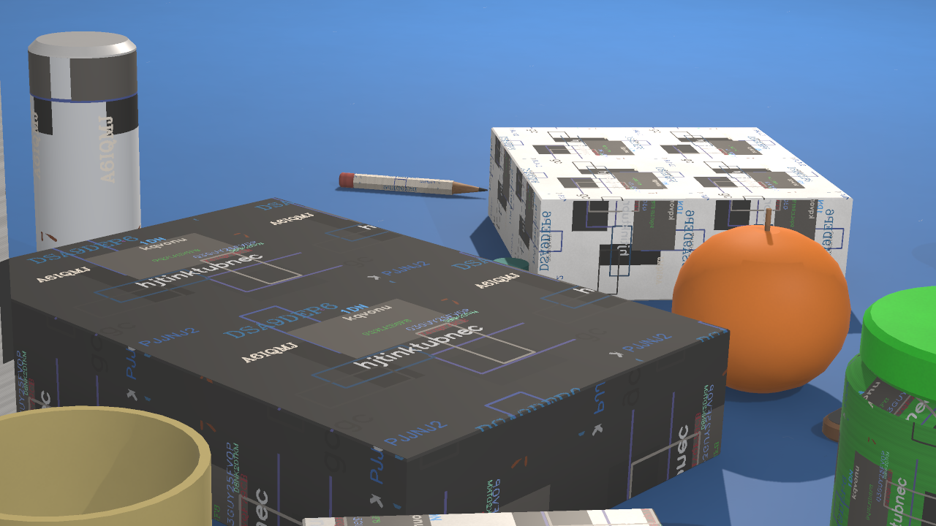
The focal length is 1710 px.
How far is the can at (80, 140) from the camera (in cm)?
83.9
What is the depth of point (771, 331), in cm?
74.8
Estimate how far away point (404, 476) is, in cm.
56.7
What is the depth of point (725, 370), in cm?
70.6
